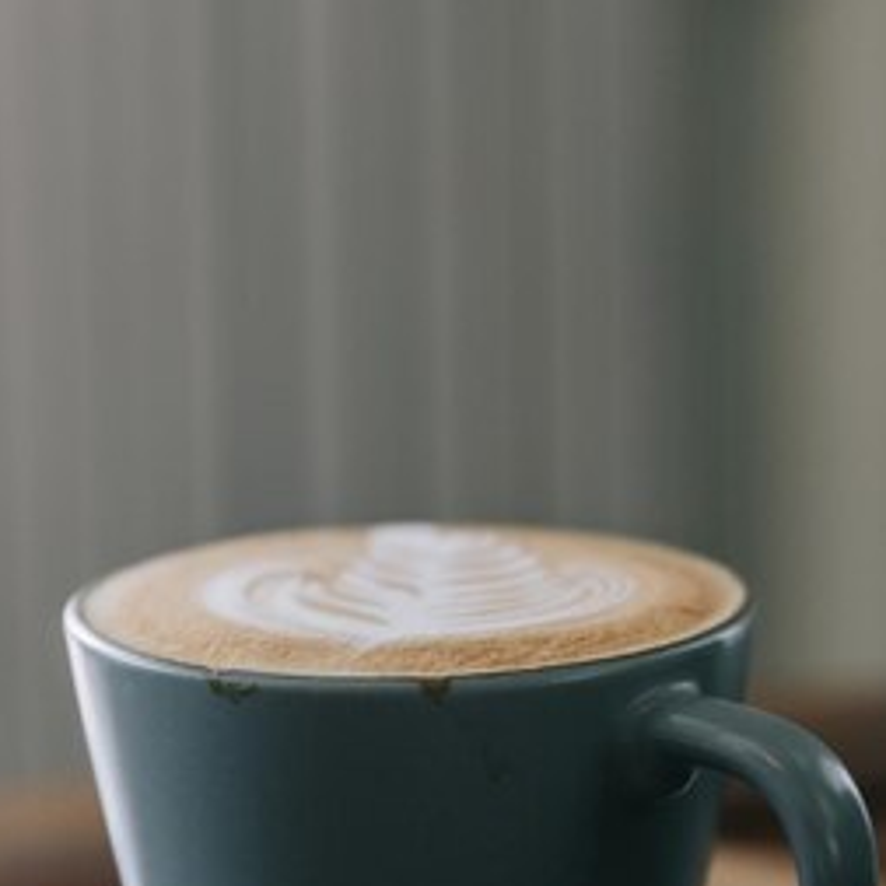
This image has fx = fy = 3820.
Input: What's the z-distance of the coffee cup rim from the camera in millimetres?
Output: 575
Input: Can u tell how long the coffee cup rim is
Give it in millimetres.
Output: 109
